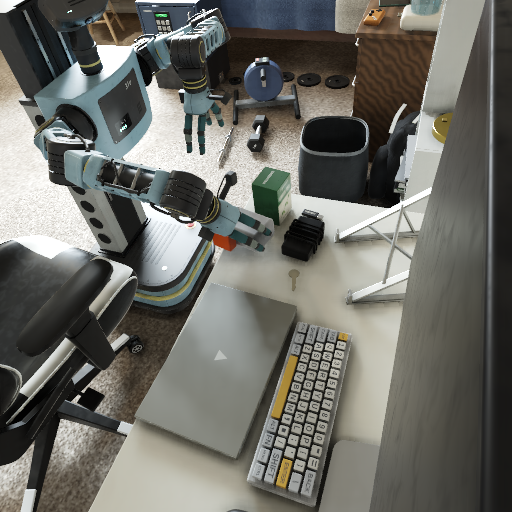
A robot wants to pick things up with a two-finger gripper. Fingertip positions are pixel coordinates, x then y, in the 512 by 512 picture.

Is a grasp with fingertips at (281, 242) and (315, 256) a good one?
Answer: Yes

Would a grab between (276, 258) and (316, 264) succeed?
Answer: No

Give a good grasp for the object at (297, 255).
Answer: [[283, 238], [321, 244]]

